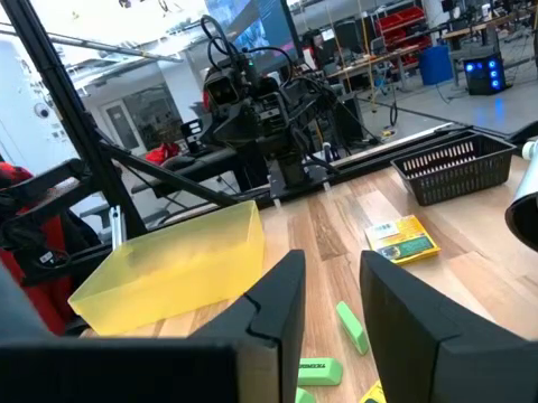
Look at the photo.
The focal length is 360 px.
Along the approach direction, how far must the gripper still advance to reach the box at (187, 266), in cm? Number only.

30.8

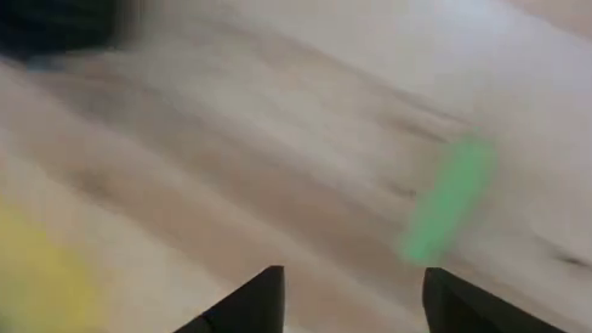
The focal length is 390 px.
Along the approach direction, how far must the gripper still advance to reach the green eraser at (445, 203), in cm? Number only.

6.8

